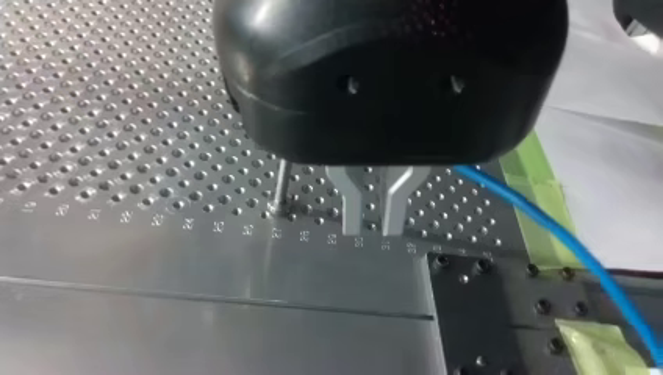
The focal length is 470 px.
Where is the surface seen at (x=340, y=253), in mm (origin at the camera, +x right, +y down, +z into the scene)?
(2, 36, 333)

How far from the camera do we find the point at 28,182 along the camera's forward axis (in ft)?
1.051

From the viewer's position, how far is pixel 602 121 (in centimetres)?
51.3

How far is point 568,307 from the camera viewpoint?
0.343m

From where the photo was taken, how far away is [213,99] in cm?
41.0

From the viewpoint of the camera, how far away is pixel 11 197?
31.0cm

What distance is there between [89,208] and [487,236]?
0.287 m

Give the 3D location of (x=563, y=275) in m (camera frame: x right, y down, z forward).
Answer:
(0.170, 0.055, 0.357)

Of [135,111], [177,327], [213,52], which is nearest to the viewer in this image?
[177,327]

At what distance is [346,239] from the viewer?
34.2 cm

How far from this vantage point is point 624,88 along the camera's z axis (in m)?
0.589

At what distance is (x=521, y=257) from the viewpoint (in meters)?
0.365

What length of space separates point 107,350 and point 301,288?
116 mm

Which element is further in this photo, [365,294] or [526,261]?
[526,261]

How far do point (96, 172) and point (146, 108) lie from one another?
7.5 centimetres

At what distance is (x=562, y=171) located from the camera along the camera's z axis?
44.2 centimetres

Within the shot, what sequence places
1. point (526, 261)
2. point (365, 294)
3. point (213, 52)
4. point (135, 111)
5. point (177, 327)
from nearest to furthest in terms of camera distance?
point (177, 327), point (365, 294), point (526, 261), point (135, 111), point (213, 52)

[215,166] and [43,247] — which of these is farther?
[215,166]

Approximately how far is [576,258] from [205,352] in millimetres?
285

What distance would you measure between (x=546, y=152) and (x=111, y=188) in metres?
0.380

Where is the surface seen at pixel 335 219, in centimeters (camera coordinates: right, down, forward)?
(-0.1, 1.3, 35.2)

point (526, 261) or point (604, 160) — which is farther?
point (604, 160)

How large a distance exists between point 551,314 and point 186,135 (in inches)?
11.97
